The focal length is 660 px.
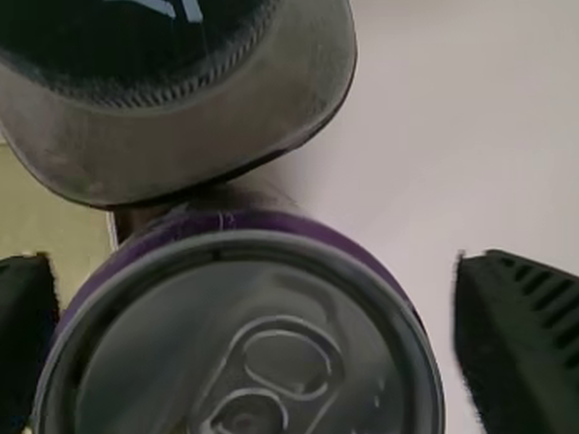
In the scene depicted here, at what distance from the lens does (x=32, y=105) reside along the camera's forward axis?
10.0cm

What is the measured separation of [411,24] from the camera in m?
0.24

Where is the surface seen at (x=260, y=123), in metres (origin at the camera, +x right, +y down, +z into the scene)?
(-0.005, -0.015, 0.105)

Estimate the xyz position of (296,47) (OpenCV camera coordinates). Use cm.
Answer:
(0.1, -2.6, 10.2)

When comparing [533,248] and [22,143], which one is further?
[533,248]

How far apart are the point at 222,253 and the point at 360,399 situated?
2.8 cm

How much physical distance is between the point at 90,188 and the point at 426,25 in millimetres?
164

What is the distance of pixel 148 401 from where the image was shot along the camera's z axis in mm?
88

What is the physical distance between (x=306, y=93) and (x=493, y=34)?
0.16 m

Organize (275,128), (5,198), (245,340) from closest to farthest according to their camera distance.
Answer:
1. (245,340)
2. (275,128)
3. (5,198)

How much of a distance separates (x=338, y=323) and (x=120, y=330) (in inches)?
1.13

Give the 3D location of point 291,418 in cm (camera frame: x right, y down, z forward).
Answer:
(0.0, 2.7, 8.7)

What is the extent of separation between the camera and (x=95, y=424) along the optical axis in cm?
8.8

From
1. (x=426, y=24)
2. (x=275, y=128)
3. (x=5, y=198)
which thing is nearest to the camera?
(x=275, y=128)

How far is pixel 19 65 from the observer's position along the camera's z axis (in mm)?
69

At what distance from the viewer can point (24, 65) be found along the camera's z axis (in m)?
0.07

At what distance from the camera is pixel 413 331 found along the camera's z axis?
8.9 cm

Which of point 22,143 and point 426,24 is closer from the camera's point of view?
point 22,143

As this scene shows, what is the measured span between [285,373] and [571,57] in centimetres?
20.7

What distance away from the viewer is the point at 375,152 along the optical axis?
9.42 inches

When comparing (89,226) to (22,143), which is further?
(89,226)

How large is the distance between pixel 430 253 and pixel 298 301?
16.8cm

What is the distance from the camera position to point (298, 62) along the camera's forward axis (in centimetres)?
10.3
